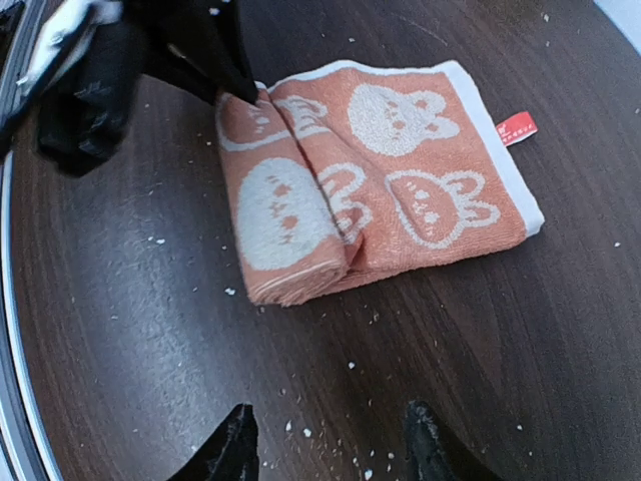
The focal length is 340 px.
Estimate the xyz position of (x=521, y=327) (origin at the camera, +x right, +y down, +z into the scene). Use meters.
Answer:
(0.113, 0.051, 0.170)

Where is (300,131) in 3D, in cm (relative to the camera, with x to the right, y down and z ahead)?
(-1.3, -5.6, 17.2)

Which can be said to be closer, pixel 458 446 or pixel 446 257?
pixel 458 446

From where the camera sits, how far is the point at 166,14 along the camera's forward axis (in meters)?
0.111

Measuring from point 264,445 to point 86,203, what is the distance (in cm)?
18.0

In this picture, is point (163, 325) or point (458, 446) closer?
point (458, 446)

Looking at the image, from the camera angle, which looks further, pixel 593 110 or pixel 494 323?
pixel 593 110

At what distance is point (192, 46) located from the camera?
12.9cm

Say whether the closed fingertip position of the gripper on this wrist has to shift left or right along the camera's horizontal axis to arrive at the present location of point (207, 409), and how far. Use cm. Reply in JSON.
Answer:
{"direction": "left", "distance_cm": 6.2}

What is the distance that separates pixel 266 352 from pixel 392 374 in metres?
0.064

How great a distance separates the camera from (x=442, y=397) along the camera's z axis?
0.520ft

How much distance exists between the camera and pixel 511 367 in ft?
0.535

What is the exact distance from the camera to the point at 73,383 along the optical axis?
0.491 feet

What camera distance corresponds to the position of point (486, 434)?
0.152m

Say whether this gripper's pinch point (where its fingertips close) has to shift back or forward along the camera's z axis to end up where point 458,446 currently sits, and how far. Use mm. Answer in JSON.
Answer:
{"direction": "back", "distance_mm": 28}

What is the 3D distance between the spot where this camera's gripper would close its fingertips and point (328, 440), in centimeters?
7.5

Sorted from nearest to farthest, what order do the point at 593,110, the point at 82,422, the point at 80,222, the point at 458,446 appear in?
1. the point at 458,446
2. the point at 82,422
3. the point at 80,222
4. the point at 593,110

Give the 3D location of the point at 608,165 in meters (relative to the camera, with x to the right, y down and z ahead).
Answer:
(0.231, -0.059, 0.206)

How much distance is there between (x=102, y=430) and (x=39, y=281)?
103mm

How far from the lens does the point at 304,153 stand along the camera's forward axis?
16.5cm

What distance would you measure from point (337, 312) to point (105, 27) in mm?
157

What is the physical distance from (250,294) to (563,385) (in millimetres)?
190

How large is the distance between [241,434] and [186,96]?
0.207 m

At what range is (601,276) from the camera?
0.591 feet

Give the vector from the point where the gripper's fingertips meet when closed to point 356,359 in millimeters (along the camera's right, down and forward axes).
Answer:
(14, 6, 71)

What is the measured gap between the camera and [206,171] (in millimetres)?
189

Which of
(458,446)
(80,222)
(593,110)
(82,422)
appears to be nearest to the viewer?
(458,446)
